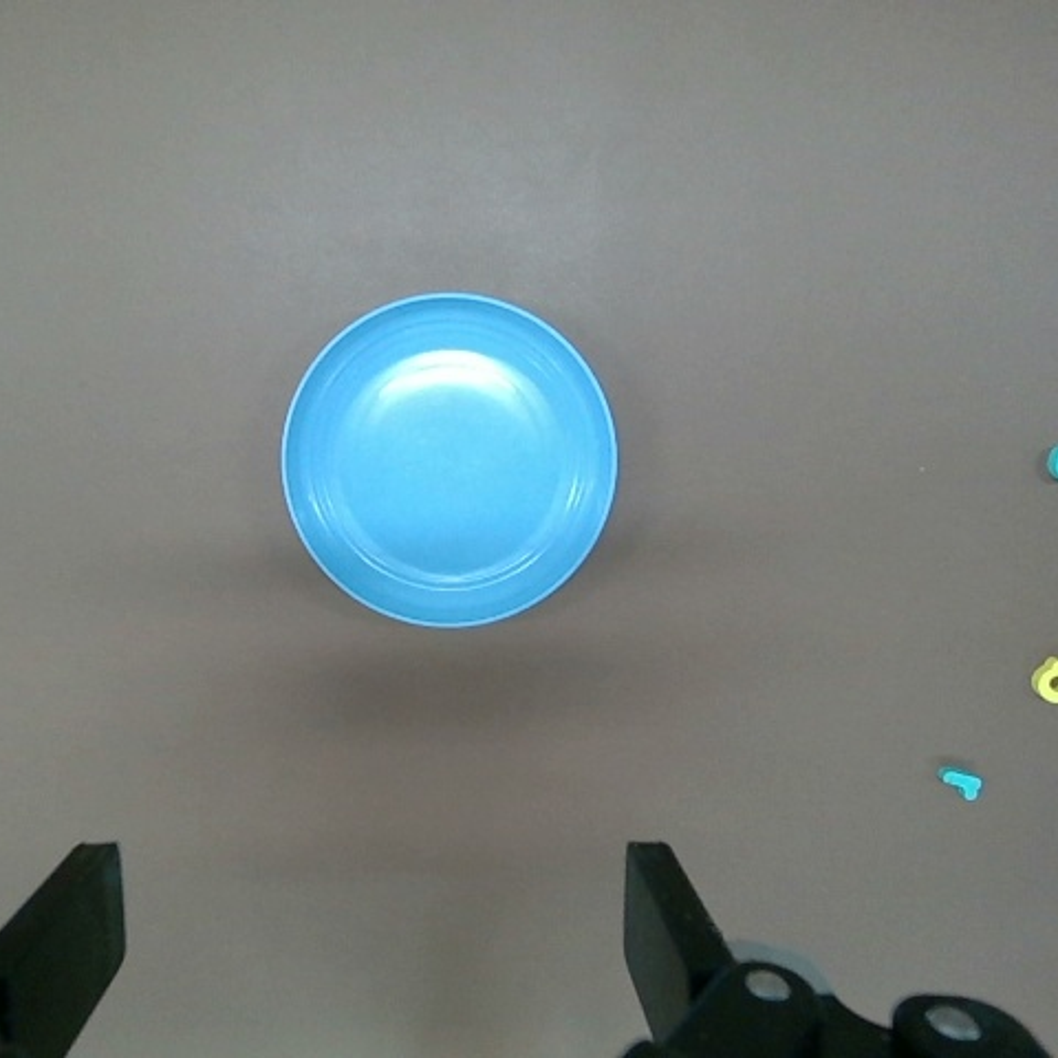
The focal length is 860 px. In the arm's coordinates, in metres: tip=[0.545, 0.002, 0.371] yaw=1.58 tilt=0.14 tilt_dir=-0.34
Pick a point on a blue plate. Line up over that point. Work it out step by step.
Blue plate: pixel (450, 461)
Spot straight below the gripper: (442, 505)
Offset right in the picture ≈ 0.005 m
Offset up in the picture ≈ 0.027 m
Picture right, in the arm's axes = (cos(yaw), sin(yaw)) = (cos(1.58), sin(1.58)) = (-0.009, 1.000)
Picture up, in the arm's axes = (-sin(yaw), cos(yaw)) = (-1.000, -0.009)
Move = offset right × picture right + offset up × picture up = 0.005 × (-0.009, 1.000) + 0.027 × (-1.000, -0.009) = (-0.027, 0.005) m
Goal = tip + move = (0.545, 0.002) + (-0.027, 0.005) = (0.518, 0.007) m
Length of the move = √((-0.027)² + 0.005²) = 0.027 m
Lined up before the move (within 0.02 m)? 0.027 ≥ 0.02, so no
